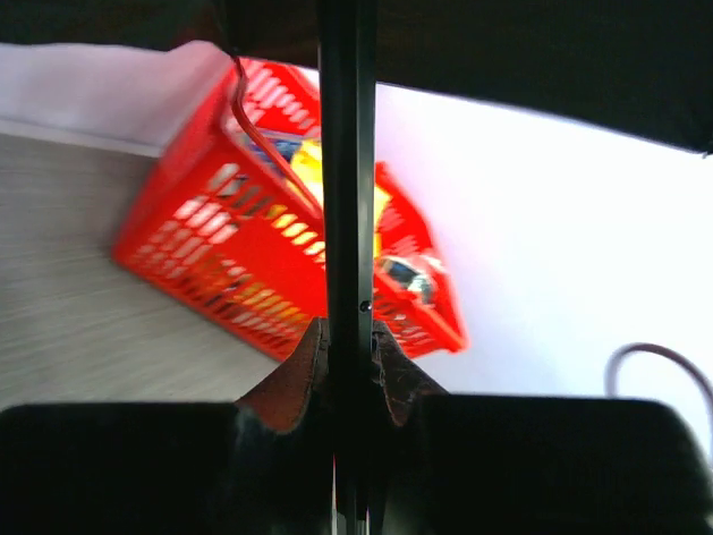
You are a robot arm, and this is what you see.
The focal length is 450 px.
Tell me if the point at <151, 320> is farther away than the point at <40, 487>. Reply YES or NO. YES
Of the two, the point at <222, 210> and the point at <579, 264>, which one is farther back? the point at <579, 264>
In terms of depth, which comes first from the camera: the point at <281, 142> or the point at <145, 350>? the point at <145, 350>
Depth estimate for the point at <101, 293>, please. 47.4 centimetres
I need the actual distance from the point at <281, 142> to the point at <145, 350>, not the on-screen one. 31.8 centimetres
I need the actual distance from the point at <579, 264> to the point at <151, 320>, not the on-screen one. 65.4 centimetres
